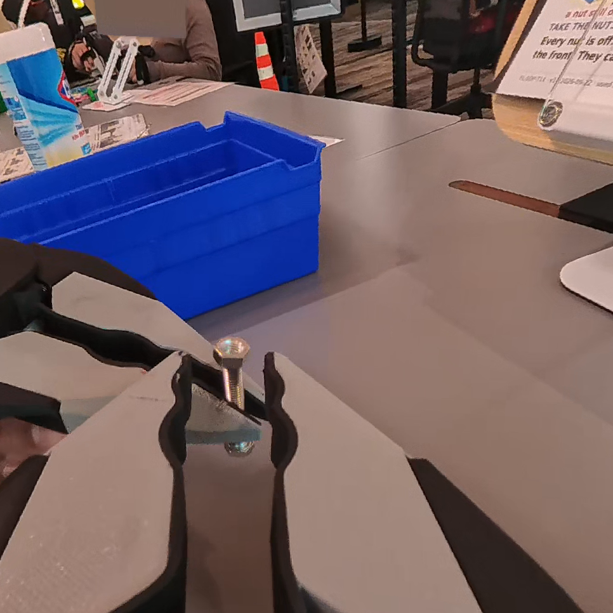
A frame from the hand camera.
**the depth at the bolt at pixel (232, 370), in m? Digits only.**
0.155

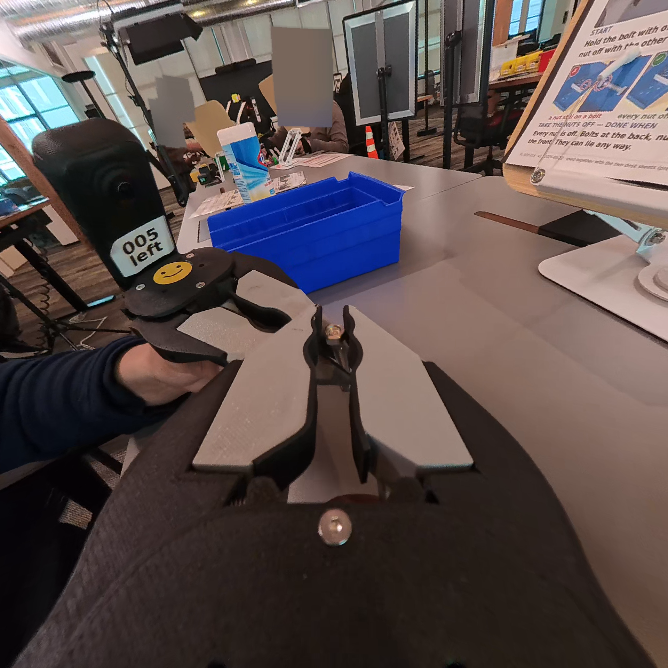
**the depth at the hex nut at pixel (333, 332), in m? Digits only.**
0.135

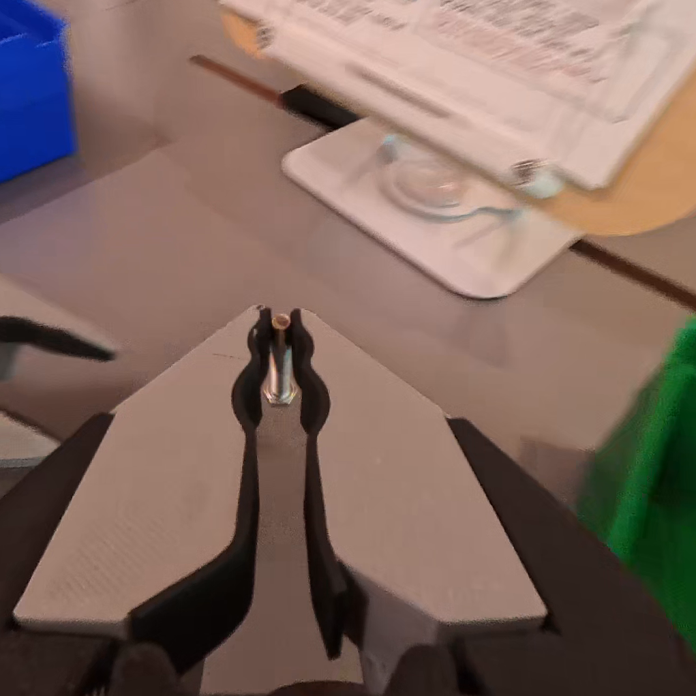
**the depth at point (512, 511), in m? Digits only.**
0.081

